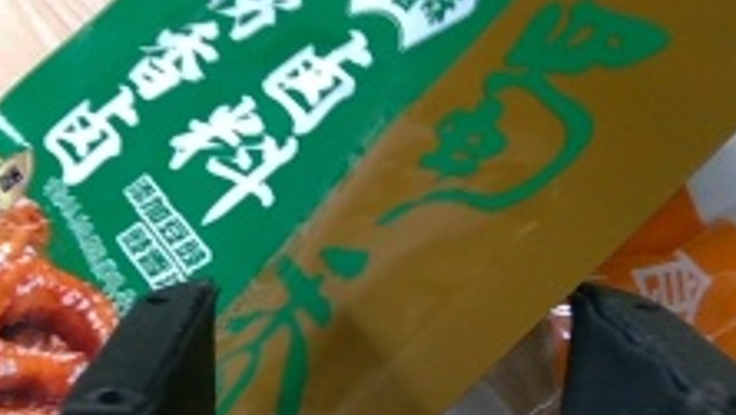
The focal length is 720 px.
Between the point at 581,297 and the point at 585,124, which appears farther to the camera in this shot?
the point at 585,124

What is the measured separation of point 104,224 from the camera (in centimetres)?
15.9

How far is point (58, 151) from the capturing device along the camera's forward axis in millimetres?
175

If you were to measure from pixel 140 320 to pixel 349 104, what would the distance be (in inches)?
3.13

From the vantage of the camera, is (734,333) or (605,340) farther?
(734,333)

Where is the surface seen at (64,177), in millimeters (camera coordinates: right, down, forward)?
(-73, -7, 170)

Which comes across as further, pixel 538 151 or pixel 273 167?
pixel 273 167

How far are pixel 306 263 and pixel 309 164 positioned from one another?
41mm

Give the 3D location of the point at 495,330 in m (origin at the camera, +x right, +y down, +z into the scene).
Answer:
(0.017, 0.017, 0.098)

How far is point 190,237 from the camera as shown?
152 millimetres

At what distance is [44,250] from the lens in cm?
16.2

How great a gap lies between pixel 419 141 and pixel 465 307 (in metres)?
0.03

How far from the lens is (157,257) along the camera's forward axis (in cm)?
15.1

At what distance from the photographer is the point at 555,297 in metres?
0.09

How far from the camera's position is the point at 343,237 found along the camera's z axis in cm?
11.1

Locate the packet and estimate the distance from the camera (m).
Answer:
(399, 214), 0.106 m

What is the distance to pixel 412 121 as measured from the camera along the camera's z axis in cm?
12.4

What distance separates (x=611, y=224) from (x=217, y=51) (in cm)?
10.9
